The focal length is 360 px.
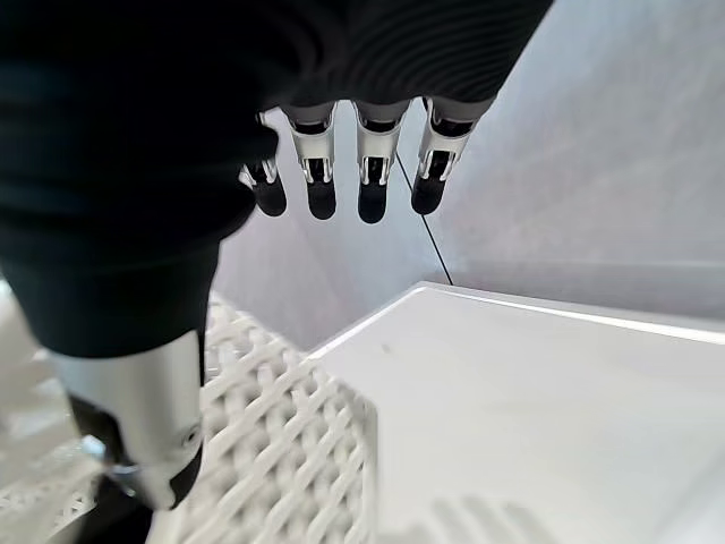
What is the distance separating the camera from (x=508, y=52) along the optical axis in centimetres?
6.9

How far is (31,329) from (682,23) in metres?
0.39

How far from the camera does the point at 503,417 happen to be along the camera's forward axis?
312mm

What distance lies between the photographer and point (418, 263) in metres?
0.71

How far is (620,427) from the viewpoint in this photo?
0.26 meters

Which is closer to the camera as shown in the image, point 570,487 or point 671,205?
point 570,487

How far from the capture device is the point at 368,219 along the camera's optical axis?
7.08 inches

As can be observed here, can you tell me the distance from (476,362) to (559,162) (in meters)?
0.23

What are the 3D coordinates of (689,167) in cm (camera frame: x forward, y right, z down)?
(27.8, 27.0, -9.6)

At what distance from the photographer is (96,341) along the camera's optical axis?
0.06 m

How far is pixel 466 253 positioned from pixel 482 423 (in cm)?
31.4

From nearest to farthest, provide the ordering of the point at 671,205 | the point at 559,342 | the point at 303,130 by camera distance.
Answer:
the point at 303,130 → the point at 671,205 → the point at 559,342

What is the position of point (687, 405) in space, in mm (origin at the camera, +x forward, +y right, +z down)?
(247, 237, 81)

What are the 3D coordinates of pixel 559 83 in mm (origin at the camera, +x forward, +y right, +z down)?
(333, 198, -191)

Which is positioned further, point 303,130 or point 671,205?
point 671,205

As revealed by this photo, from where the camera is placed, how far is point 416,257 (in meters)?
0.70

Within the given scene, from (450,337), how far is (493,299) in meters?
0.10

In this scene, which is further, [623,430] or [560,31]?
[560,31]

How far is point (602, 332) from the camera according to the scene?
360 millimetres

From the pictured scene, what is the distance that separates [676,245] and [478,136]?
0.23m

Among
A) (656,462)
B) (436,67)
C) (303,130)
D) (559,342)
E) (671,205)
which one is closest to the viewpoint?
(436,67)

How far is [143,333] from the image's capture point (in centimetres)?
6.5

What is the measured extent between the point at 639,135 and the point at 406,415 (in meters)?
0.33
